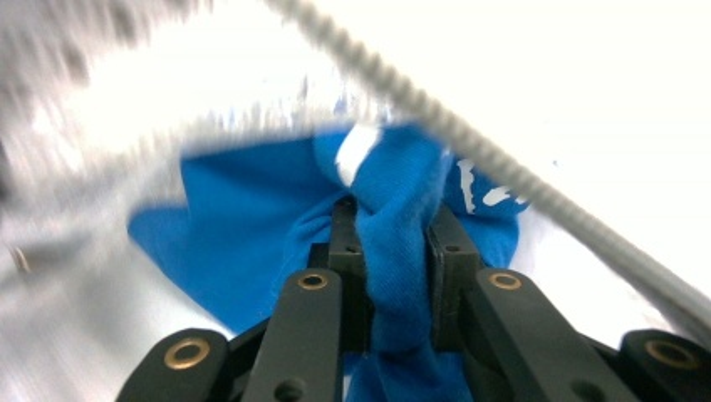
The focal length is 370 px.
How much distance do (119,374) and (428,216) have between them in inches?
4.64

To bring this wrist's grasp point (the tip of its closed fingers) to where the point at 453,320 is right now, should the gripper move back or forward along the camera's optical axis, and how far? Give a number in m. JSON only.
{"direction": "back", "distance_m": 0.037}

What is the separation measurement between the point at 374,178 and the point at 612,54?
0.667 ft

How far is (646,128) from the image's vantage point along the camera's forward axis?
0.17 meters

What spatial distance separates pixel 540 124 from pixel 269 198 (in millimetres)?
133

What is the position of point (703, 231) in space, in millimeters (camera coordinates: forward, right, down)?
(134, 129, 12)

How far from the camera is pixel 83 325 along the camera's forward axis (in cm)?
13.5

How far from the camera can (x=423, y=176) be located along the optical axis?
0.08 meters

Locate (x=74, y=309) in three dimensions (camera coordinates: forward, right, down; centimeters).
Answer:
(14.0, -10.9, 4.2)

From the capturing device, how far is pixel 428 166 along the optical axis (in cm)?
8.6

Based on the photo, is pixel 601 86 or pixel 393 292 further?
pixel 601 86

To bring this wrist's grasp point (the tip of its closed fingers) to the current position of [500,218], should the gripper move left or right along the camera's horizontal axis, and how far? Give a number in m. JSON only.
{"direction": "right", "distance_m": 0.037}

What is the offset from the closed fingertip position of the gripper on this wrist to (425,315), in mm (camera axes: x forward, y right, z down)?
(-35, 6, 18)

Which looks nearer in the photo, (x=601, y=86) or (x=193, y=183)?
(x=193, y=183)

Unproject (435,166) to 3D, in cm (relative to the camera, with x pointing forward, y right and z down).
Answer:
(8.7, 1.9, -0.8)

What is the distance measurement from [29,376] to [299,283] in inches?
4.88

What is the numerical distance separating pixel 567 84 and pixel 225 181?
17.9cm

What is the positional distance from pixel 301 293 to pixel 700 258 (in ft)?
0.47

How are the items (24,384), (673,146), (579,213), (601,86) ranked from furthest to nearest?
1. (601,86)
2. (673,146)
3. (24,384)
4. (579,213)

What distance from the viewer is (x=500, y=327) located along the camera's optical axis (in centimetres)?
5.8

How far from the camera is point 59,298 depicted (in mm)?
139

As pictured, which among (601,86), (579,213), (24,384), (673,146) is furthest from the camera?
(601,86)

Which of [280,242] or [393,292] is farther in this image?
[280,242]

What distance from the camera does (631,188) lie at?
149 mm

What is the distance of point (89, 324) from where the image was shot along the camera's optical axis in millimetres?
136

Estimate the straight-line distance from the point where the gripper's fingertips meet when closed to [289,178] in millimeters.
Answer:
41

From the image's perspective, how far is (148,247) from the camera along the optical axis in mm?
147
